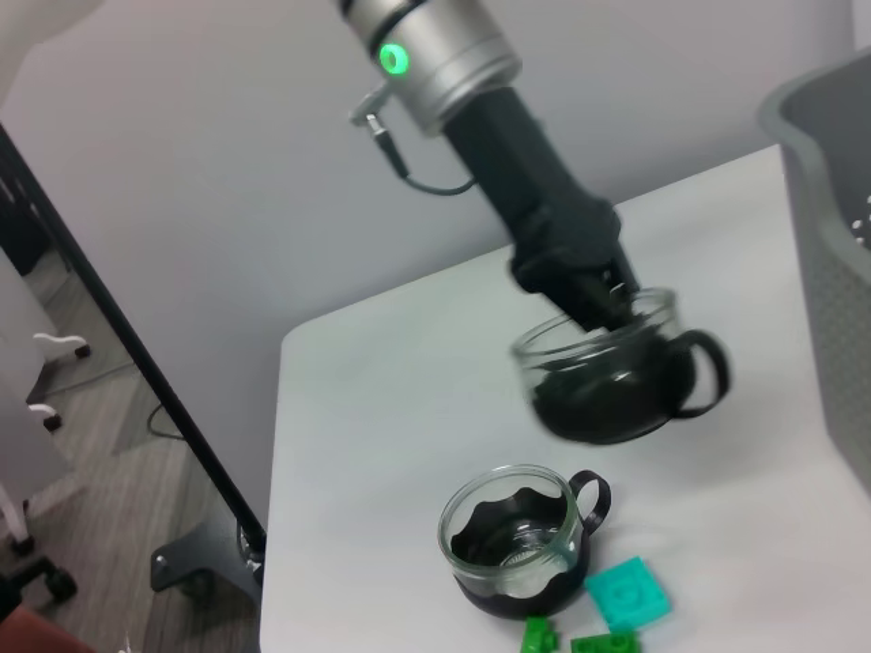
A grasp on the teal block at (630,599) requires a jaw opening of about 3.1cm.
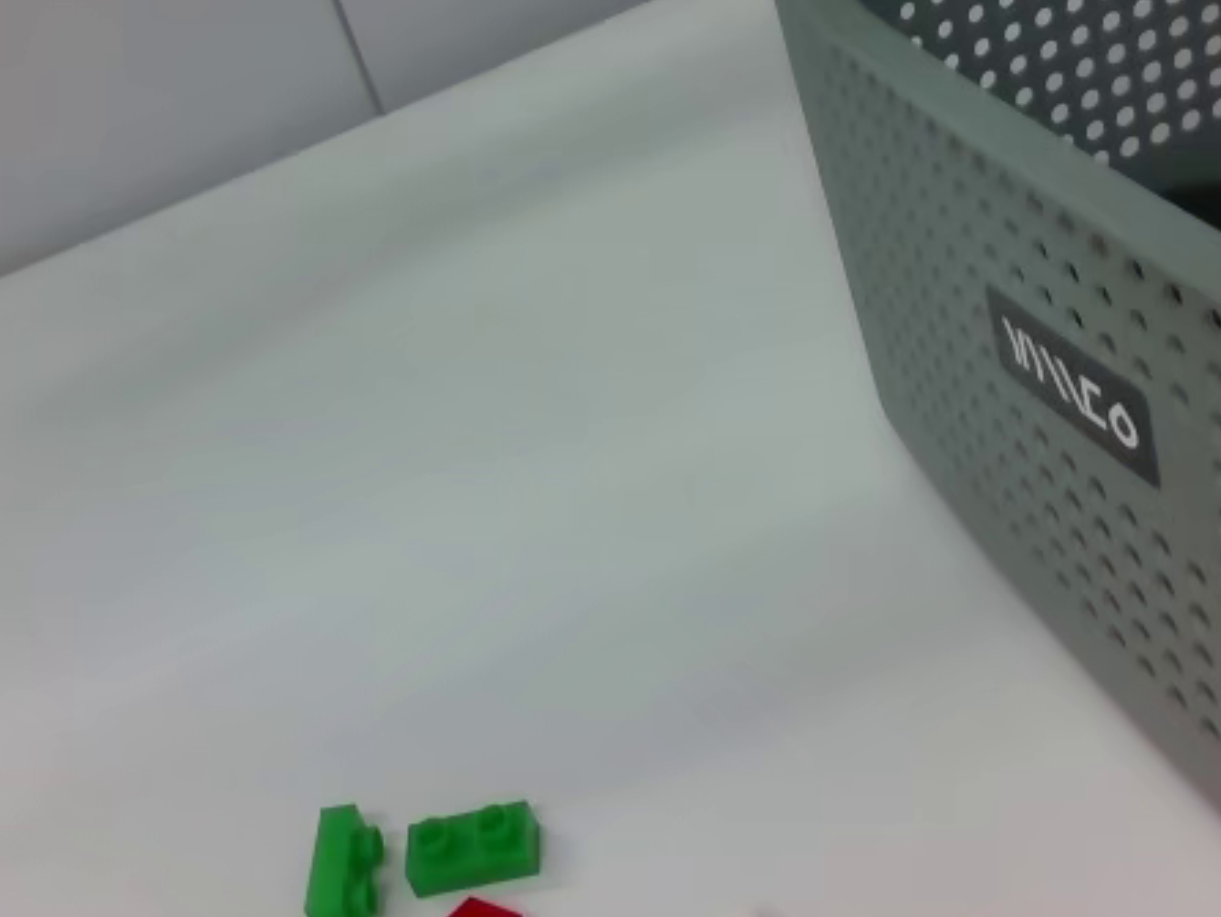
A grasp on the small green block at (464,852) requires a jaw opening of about 1.8cm.
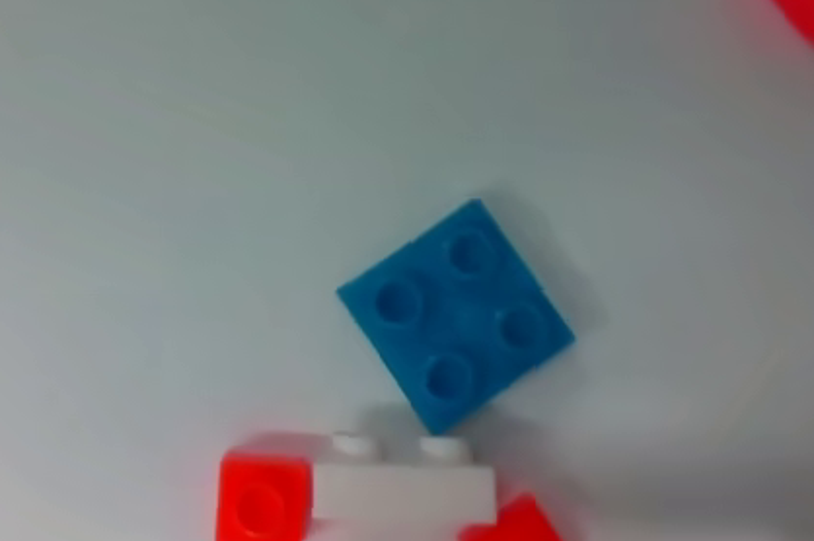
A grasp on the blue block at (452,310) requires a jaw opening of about 3.0cm.
